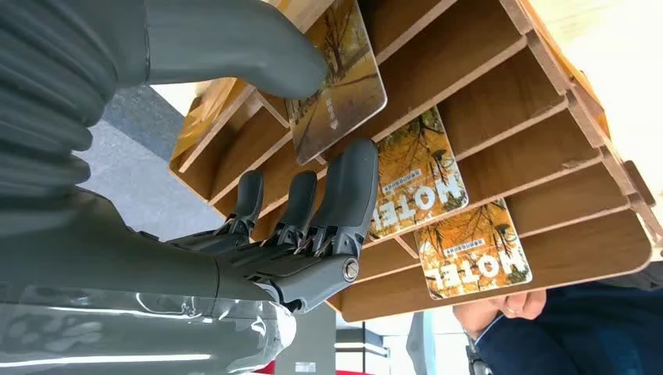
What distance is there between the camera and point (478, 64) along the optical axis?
0.386 ft

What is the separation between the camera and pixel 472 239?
0.546 feet

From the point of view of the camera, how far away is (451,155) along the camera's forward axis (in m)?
0.14

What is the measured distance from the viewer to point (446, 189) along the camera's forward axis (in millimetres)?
138

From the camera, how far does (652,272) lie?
1.895ft

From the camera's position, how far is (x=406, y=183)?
6.01 inches

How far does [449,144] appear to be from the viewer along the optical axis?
14.4 centimetres

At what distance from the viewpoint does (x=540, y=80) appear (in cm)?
12.3
